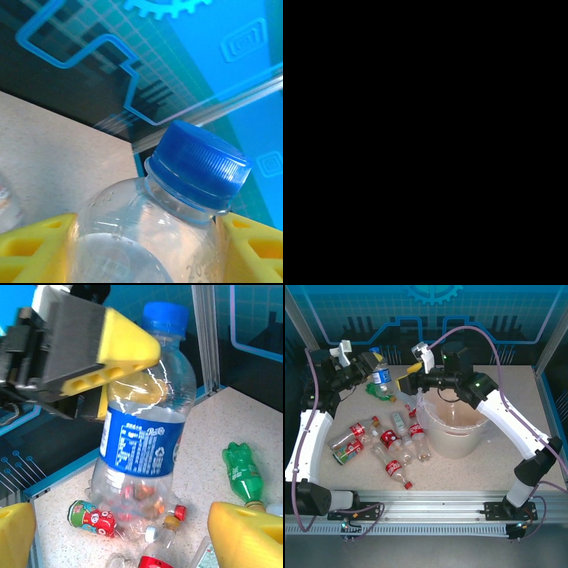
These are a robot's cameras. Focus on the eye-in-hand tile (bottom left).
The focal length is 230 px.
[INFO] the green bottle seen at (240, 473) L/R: Right.
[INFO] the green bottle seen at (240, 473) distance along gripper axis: 0.30 m.
